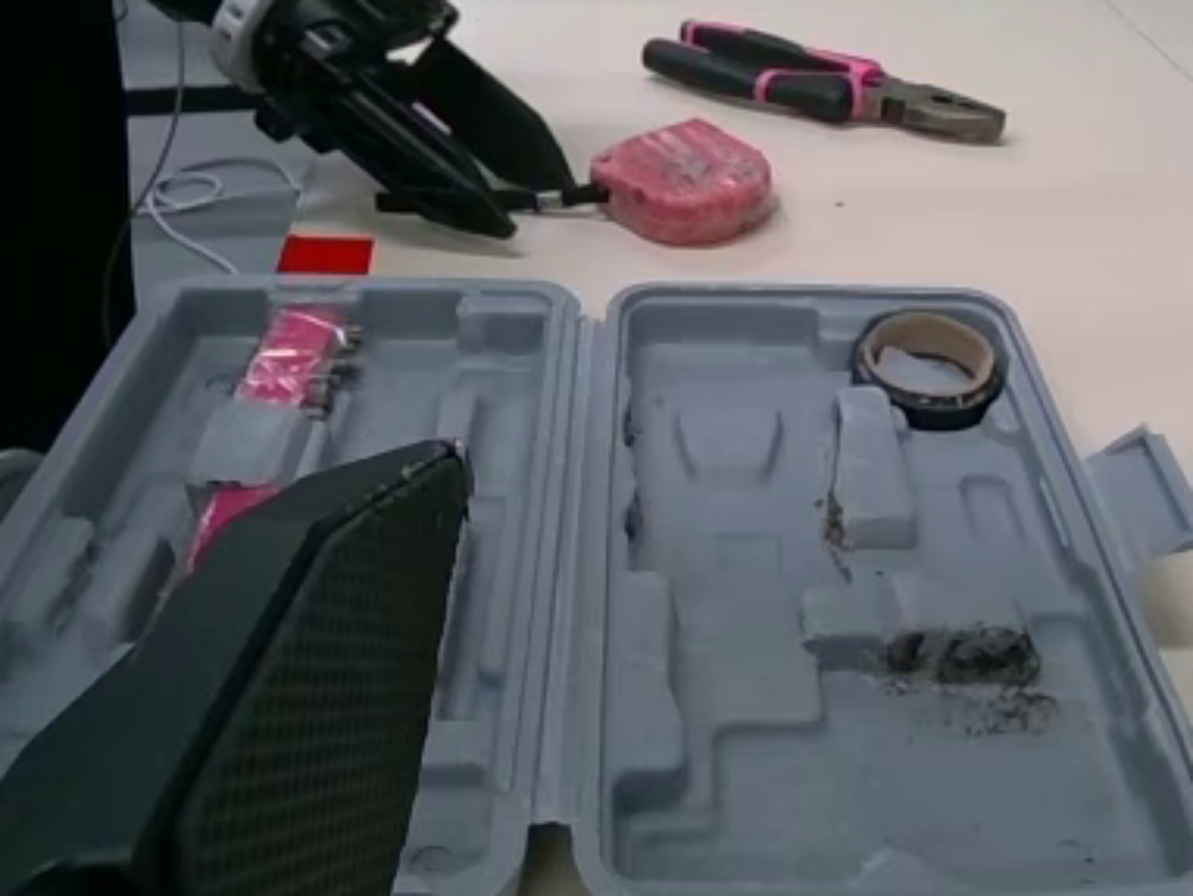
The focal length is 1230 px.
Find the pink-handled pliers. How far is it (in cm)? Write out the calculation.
Location: (713, 57)
Endpoints: (649, 41), (1001, 126)
Span in pixels = sqrt((1001 - 649)^2 + (126 - 41)^2) = 362 px
Actual span ≈ 15.3 cm
Depth = focal length * actual span / span in pixels = 1230 * 15.3 / 362 = 52.0 cm
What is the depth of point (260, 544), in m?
0.08
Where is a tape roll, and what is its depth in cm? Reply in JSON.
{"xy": [922, 357], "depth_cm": 35.8}
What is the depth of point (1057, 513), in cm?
29.7
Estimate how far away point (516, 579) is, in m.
0.27
